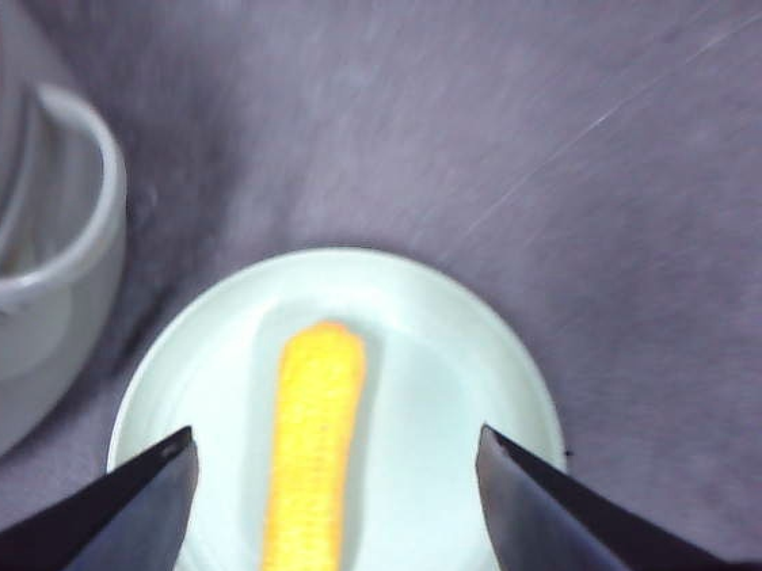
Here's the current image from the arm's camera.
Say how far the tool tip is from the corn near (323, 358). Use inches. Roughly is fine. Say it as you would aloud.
five inches
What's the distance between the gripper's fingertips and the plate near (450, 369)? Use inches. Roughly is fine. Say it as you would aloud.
seven inches
